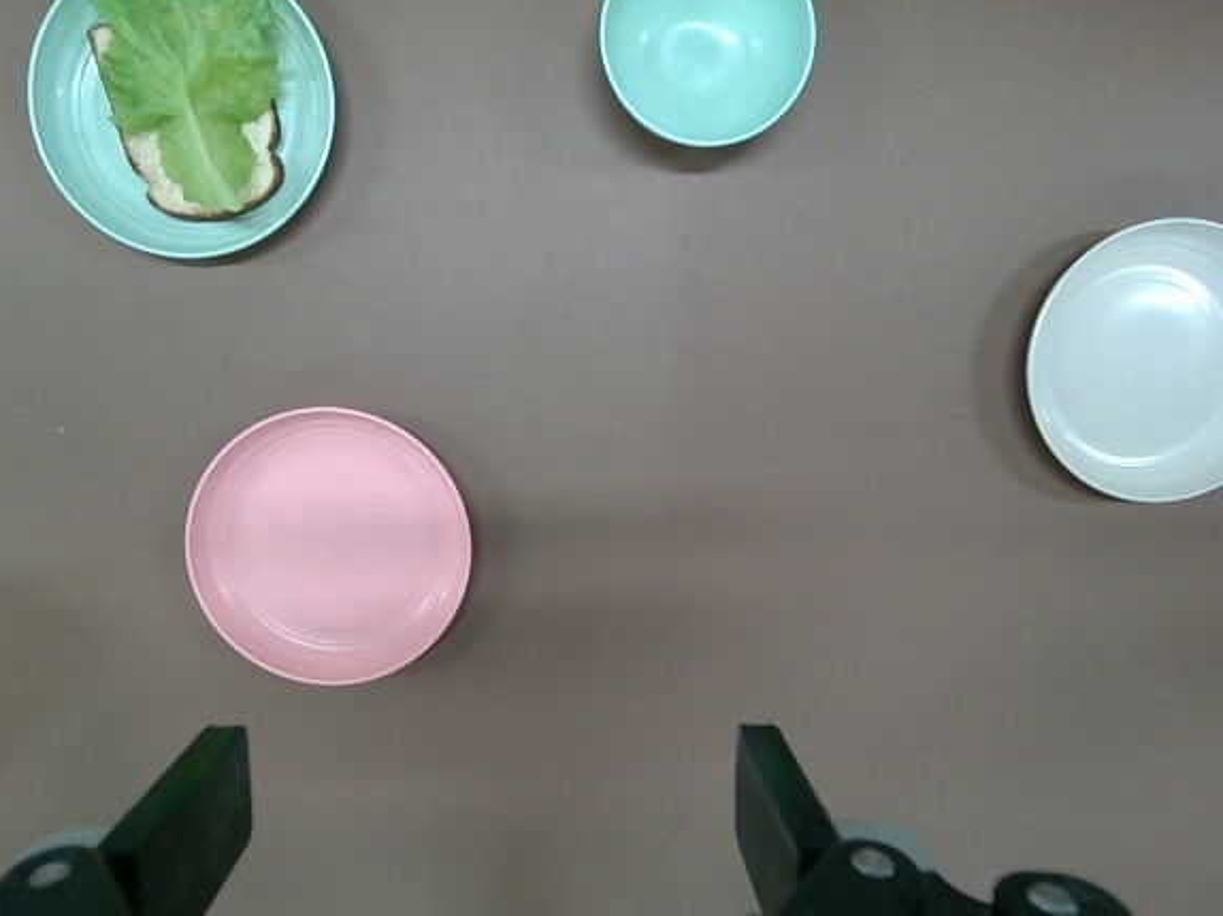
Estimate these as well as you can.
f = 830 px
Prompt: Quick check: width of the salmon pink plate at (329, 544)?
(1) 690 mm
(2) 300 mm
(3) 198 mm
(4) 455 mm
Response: 3

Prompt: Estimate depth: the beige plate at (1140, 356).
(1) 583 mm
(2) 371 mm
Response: 1

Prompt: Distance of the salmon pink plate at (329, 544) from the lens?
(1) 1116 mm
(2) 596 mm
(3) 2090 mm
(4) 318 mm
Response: 2

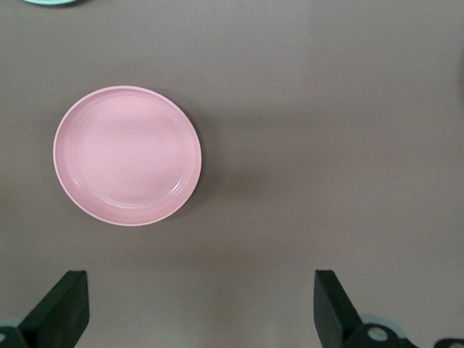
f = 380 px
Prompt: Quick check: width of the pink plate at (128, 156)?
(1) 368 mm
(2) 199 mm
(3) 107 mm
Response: 2

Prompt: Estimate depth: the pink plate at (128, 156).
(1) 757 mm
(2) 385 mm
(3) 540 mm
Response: 3

